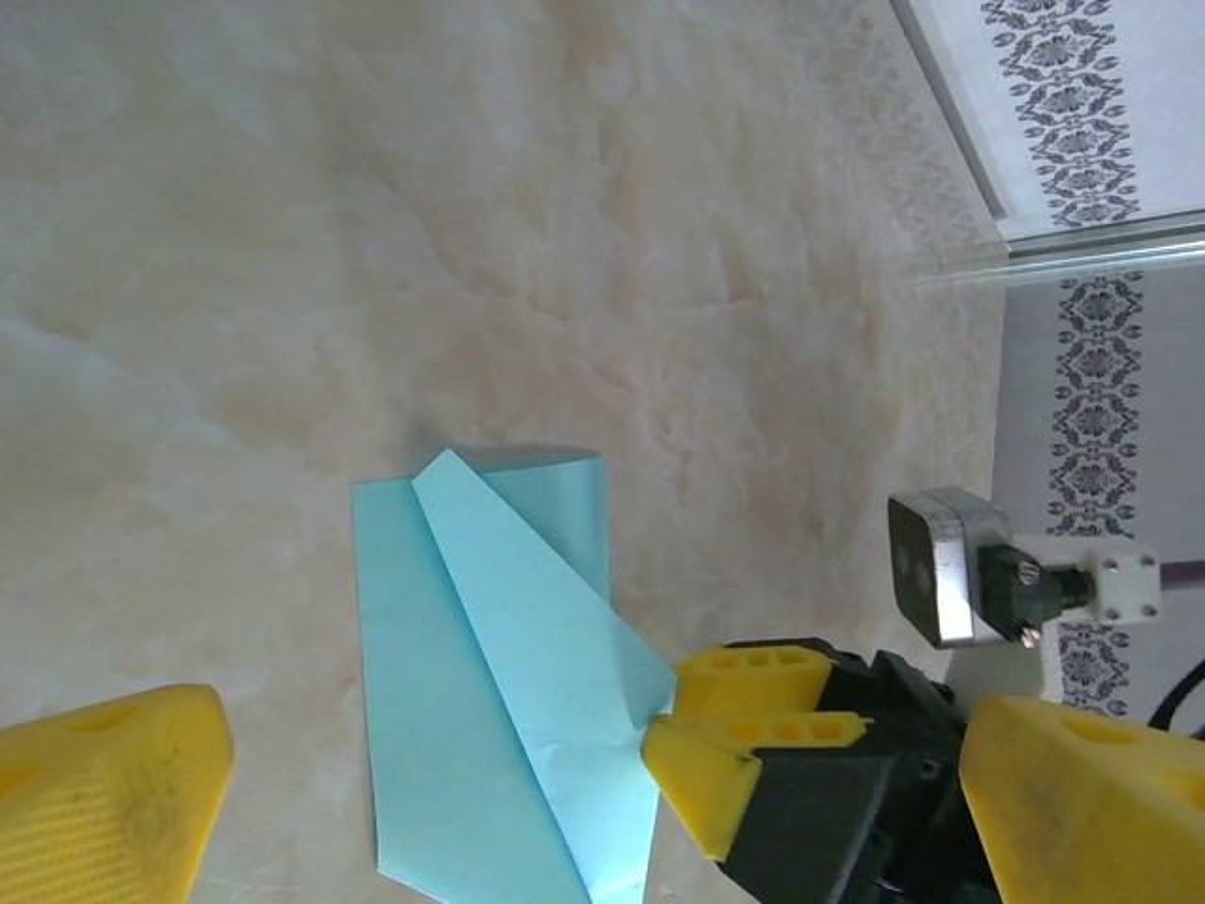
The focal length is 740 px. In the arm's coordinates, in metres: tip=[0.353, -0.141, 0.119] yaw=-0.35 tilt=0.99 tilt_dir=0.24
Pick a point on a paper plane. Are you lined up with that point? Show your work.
Paper plane: at (481, 697)
Spot straight below the gripper: (213, 623)
Error right in the image ≈ 0.077 m
Error up in the image ≈ -0.032 m
Image right, in the arm's axes = (cos(yaw), sin(yaw)) = (cos(-0.35), sin(-0.35)) = (0.939, -0.343)
Image up, in the arm's axes = (-sin(yaw), cos(yaw)) = (0.343, 0.939)
Move = error right × image right + error up × image up = 0.077 × (0.939, -0.343) + (-0.032) × (0.343, 0.939) = (0.061, -0.056) m
Goal = tip + move = (0.353, -0.141) + (0.061, -0.056) = (0.414, -0.197) m
Distance to move = √(0.061² + (-0.056)²) = 0.083 m
Lined up (within 0.02 m)? 0.083 ≥ 0.02, so no
